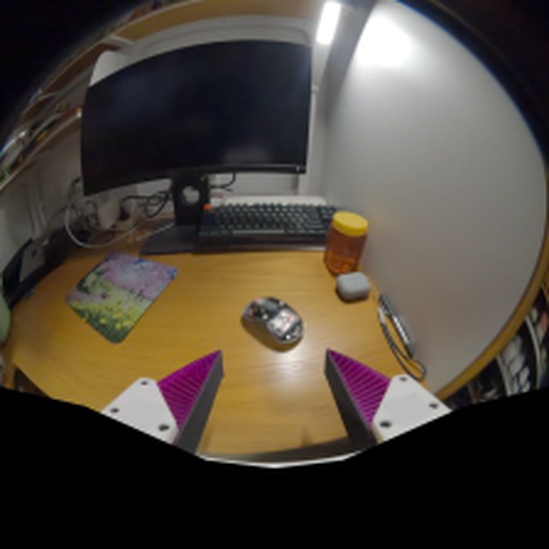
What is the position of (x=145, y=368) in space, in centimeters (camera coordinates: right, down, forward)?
(-19.1, 14.1, 25.1)

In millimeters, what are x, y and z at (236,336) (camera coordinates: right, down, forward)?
(-59, 97, 316)

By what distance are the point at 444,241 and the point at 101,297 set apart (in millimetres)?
625

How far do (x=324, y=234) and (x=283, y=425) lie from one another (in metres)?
0.411

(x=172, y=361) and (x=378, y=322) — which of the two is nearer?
(x=172, y=361)

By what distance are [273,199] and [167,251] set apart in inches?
13.20

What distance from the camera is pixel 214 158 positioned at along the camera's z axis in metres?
0.379

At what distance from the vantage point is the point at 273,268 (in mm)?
451

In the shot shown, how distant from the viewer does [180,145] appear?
13.69 inches

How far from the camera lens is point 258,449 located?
186 millimetres

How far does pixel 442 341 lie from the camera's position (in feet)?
0.759

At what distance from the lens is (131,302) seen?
0.342 metres

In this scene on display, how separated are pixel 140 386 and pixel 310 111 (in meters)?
0.494

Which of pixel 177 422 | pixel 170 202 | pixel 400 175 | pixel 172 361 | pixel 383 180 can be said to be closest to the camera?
pixel 177 422

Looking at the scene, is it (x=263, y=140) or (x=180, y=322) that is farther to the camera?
(x=263, y=140)

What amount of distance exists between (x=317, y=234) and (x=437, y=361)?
0.377m

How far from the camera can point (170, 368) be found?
0.852 feet

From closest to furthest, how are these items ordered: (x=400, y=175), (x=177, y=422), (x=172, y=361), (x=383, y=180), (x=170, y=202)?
(x=177, y=422)
(x=172, y=361)
(x=400, y=175)
(x=383, y=180)
(x=170, y=202)

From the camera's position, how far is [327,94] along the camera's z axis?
0.487 metres

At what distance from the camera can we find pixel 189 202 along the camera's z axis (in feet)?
1.738

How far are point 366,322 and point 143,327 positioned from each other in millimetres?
390

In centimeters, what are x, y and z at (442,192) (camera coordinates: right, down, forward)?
(23.9, -11.6, 21.6)

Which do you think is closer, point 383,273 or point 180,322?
point 180,322
